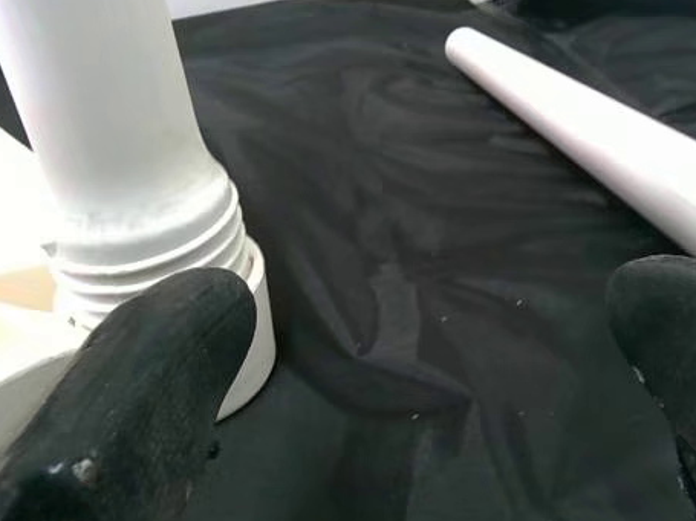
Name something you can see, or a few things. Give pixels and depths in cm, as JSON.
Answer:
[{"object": "standing leg", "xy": [92, 69], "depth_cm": 13.0}, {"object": "loose leg", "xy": [627, 161], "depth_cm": 22.3}]

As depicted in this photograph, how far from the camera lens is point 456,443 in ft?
0.556

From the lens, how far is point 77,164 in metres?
0.141

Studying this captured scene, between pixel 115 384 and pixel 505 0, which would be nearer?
pixel 115 384

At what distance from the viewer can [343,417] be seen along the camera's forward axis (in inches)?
7.18

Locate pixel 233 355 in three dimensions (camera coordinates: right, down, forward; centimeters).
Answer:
(-1.7, 1.4, 9.3)

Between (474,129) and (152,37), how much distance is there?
233 millimetres

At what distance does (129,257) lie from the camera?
0.150 metres

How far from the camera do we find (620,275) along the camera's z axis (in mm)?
94

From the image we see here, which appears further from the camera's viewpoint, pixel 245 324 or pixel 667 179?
pixel 667 179

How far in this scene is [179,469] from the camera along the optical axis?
7.5 cm

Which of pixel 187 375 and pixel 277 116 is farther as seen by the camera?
pixel 277 116

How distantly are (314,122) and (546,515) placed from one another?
0.865 feet

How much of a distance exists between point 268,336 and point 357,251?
70 millimetres

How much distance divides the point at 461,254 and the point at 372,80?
0.198 metres

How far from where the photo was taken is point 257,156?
0.331 meters

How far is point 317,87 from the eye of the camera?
397 millimetres

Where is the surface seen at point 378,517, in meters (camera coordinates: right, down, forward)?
(0.008, 0.063, 0.154)
